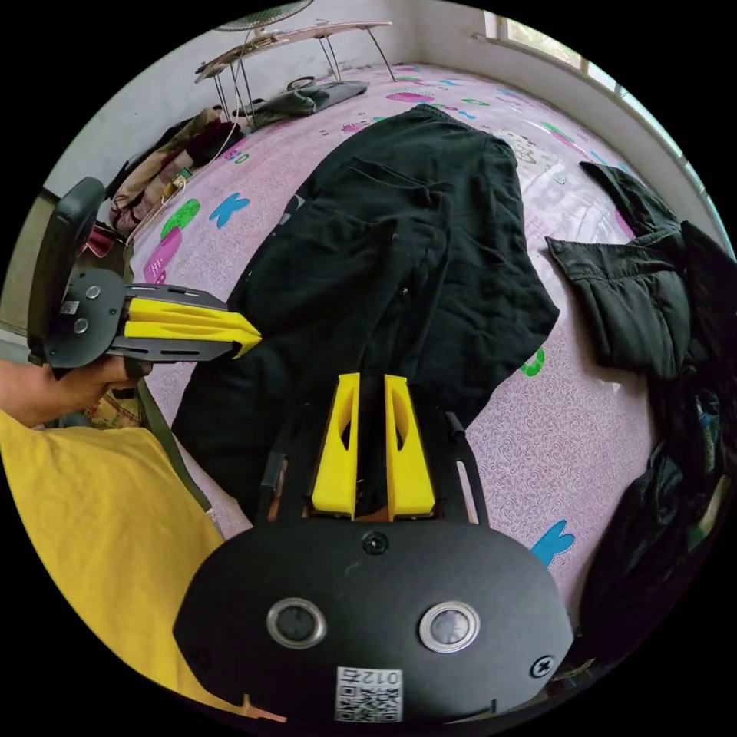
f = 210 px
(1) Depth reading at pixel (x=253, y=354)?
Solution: 0.19m
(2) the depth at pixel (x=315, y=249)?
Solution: 0.19m
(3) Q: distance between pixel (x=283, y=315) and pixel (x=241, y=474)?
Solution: 0.16m
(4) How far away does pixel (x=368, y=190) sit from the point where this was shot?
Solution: 0.19m
